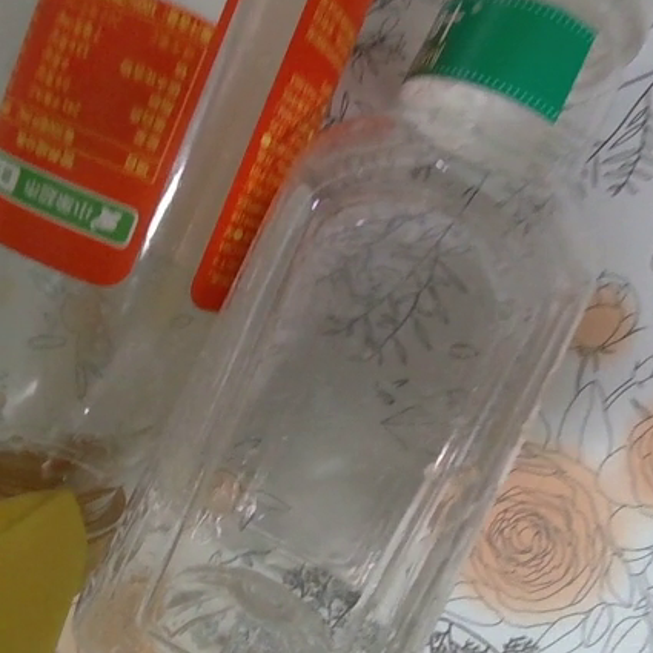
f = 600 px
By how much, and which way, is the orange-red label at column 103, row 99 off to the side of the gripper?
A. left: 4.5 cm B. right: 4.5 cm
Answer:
A
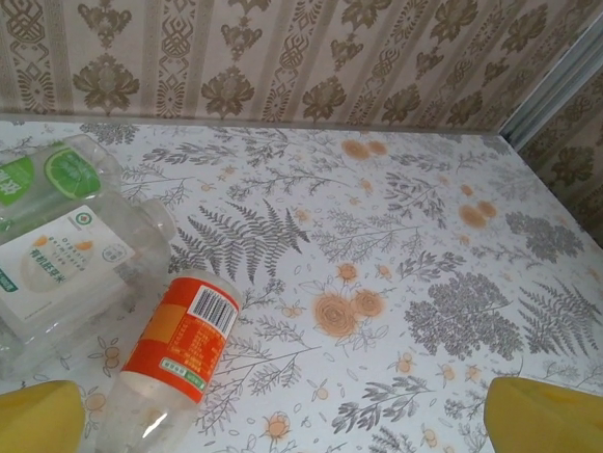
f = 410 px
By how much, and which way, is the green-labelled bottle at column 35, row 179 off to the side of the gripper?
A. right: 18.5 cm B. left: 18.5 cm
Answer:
B
